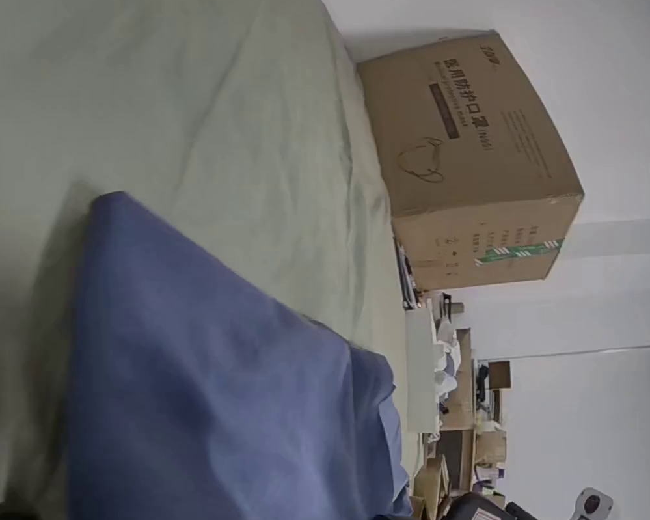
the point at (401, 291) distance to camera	33 inches
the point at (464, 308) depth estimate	119 inches
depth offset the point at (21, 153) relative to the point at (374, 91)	-39 inches
